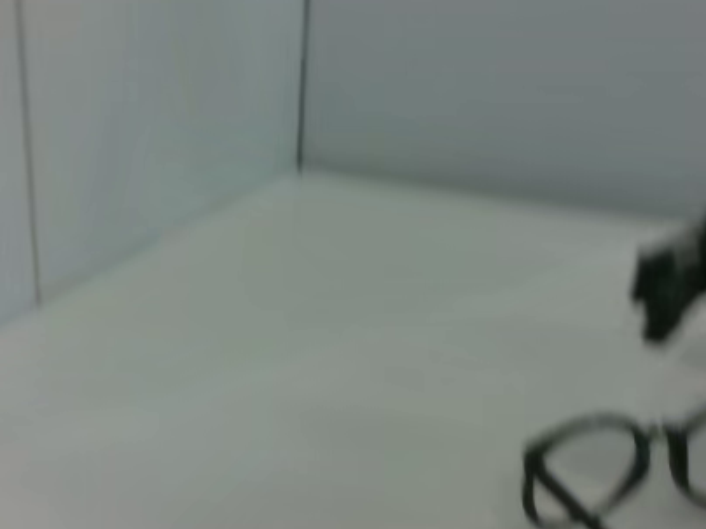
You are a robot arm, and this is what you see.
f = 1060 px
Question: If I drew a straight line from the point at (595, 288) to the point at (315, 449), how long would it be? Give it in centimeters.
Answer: 28.5

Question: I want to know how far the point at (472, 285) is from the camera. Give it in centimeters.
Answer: 72.3

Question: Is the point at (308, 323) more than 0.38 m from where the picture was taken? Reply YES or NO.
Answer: YES

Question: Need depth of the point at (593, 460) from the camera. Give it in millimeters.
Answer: 533

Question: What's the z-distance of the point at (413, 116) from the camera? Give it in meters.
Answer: 0.968

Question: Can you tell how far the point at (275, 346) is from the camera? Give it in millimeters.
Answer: 623

